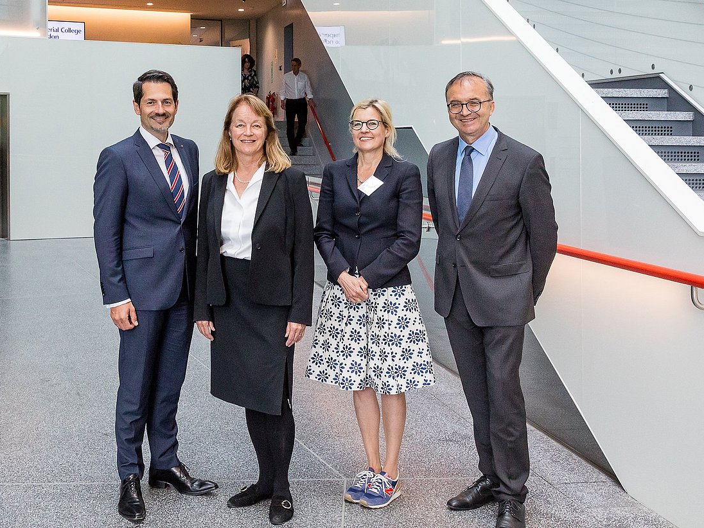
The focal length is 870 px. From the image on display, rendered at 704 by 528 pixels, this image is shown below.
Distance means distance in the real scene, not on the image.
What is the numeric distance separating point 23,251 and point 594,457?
10597 millimetres

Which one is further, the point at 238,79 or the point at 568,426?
the point at 238,79

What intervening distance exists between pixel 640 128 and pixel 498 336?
11.6ft

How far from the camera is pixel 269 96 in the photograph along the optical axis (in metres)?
15.2

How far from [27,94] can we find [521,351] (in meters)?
12.5

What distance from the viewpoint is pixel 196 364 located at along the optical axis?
609 centimetres

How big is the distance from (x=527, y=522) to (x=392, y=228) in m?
1.23

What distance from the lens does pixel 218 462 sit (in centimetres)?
397

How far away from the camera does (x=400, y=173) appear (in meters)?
3.34

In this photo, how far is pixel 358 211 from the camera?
11.1 ft

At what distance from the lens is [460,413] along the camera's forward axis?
4890mm

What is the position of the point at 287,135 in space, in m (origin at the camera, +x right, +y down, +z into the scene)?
(-0.97, -1.94, 13.11)

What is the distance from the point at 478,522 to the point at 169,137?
1.90m

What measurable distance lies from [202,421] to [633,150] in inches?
102

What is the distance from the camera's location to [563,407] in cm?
432

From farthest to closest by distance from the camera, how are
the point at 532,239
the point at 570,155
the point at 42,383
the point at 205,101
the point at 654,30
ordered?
the point at 205,101 → the point at 654,30 → the point at 42,383 → the point at 570,155 → the point at 532,239

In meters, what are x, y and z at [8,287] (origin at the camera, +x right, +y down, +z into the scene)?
(-3.69, 0.25, 9.28)

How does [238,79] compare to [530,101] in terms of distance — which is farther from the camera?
[238,79]

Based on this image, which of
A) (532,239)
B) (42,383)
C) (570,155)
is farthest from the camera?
(42,383)

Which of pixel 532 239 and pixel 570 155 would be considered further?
pixel 570 155

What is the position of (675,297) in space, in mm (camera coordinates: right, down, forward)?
(1210, 124, 3309)

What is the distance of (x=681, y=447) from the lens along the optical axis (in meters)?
3.27

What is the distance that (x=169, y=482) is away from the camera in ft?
11.9
